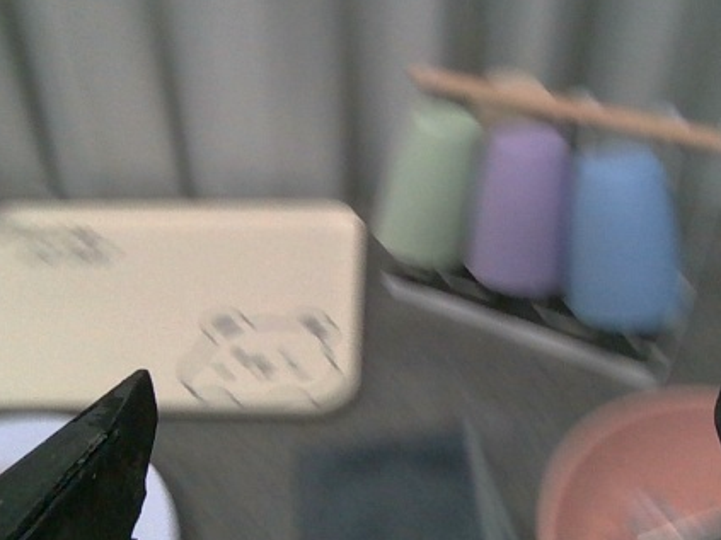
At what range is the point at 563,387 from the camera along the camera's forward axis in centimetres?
50.2

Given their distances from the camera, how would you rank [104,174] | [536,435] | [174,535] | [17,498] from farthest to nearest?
[104,174], [536,435], [174,535], [17,498]

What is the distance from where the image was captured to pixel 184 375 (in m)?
0.518

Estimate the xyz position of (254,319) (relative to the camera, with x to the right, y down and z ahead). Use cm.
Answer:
(-8.8, 4.1, 56.8)

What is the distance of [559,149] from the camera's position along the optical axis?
47.3cm

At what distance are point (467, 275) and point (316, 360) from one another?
0.517ft

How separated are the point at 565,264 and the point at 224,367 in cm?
26.7

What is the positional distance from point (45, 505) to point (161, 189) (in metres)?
0.701

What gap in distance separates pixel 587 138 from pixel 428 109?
12.1 centimetres

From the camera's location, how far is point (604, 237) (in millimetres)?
454

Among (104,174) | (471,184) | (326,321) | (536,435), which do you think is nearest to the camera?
(536,435)

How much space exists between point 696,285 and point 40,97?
66.8 centimetres

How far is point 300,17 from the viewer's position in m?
0.617

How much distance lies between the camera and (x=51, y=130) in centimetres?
71.5

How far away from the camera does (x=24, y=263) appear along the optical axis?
646 mm

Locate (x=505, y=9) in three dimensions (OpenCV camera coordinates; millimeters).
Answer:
(141, -254, 644)

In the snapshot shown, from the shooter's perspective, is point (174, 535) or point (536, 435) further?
point (536, 435)

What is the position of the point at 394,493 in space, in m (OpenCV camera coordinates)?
(0.021, 0.136, 0.420)

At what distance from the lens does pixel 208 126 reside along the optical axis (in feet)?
2.282

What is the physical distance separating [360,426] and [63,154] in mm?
472

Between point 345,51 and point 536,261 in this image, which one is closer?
point 536,261

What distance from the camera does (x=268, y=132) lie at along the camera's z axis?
2.264 ft
